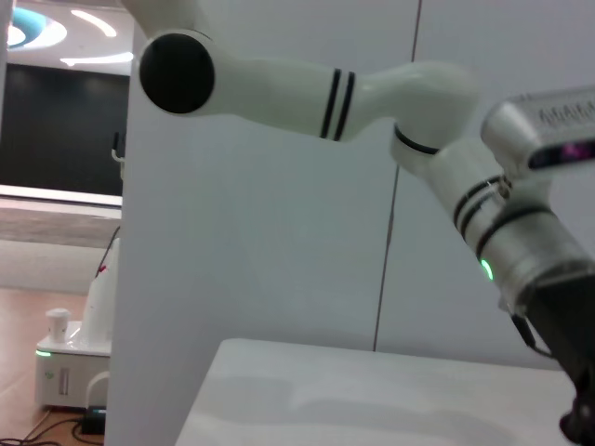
Seen from the camera, the spot at 285,274 lies at a depth of 78 cm.
Seen from the camera, the table seen at 372,391 lies at a depth of 63 cm.
Seen from the camera, the spot at 85,202 lies at a depth of 395 cm.
Seen from the camera, the spot at 326,120 lies at a depth of 47 cm.
Seen from the camera, the spot at 57,233 lies at a depth of 380 cm.
Seen from the camera, the spot at 76,347 lies at a depth of 183 cm.
From the look of it, the spot at 66,203 is 396 cm from the camera.
